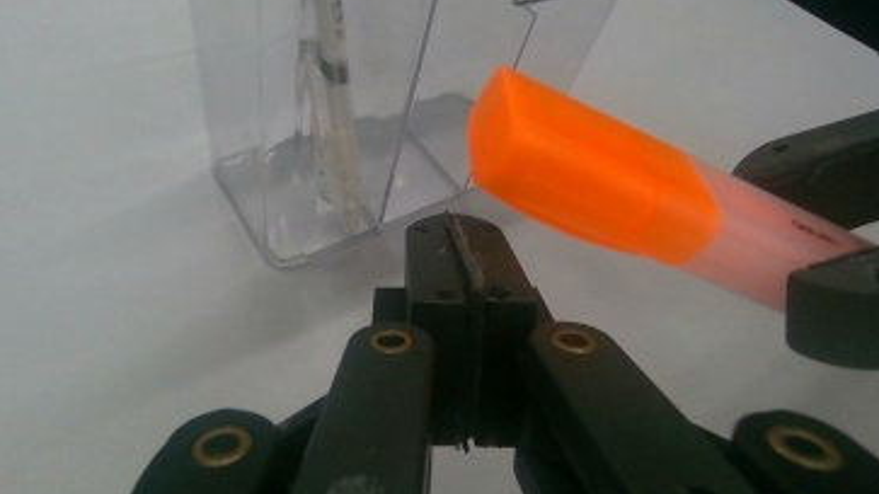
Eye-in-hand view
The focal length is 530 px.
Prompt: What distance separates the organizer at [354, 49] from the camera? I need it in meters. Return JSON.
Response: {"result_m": 0.123}

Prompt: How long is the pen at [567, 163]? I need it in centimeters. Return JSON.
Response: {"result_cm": 6.1}

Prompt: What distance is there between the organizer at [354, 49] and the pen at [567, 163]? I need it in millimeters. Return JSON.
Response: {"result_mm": 67}

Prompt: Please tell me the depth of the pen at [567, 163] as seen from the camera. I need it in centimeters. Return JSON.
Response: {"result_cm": 7.8}

